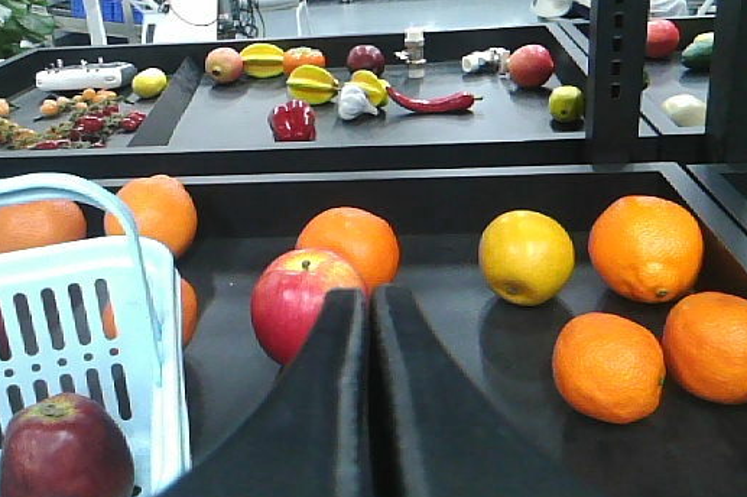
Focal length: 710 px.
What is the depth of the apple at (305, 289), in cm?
55.7
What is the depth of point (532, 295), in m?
0.63
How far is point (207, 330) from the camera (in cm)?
65.6
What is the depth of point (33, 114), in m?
1.37
